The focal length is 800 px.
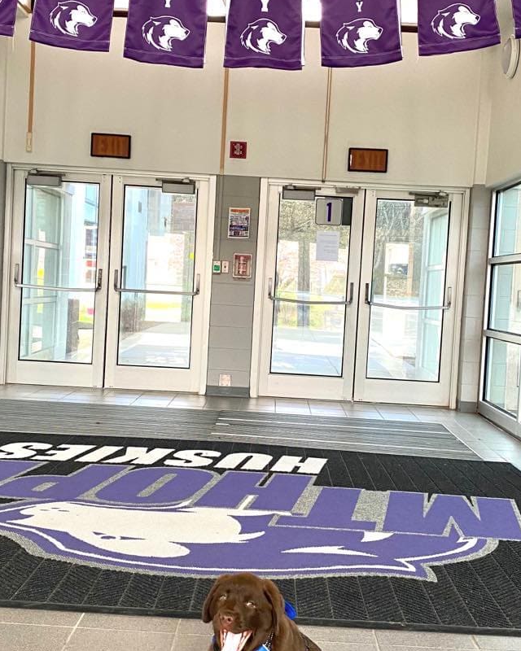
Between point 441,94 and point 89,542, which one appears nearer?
point 89,542

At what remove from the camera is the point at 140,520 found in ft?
11.9

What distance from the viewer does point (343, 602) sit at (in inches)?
110

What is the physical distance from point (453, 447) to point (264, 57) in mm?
3006

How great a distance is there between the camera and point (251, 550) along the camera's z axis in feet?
10.7

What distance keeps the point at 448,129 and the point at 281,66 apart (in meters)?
3.33

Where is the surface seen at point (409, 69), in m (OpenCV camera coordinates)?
(1.41, -2.42, 7.60)

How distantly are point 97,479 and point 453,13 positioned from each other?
10.7 feet

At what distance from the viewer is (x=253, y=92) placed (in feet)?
25.0

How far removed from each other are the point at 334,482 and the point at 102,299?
3915 mm

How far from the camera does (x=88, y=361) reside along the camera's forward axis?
782cm

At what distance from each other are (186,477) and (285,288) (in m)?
3.56

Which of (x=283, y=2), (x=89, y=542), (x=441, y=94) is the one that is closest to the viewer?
(x=89, y=542)

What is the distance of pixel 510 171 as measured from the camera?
265 inches

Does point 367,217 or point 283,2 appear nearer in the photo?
point 283,2

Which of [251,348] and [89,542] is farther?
[251,348]

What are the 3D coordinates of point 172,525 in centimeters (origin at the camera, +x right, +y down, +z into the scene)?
(-40, 90, 357)

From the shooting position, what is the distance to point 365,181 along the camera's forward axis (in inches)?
302

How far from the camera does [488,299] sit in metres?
7.65

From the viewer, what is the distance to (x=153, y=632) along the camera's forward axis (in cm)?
249

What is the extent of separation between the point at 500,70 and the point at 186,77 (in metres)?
2.88

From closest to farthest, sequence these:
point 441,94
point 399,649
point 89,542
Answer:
point 399,649 → point 89,542 → point 441,94

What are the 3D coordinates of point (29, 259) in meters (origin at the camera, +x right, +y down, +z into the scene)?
(-2.27, -0.65, 7.85)
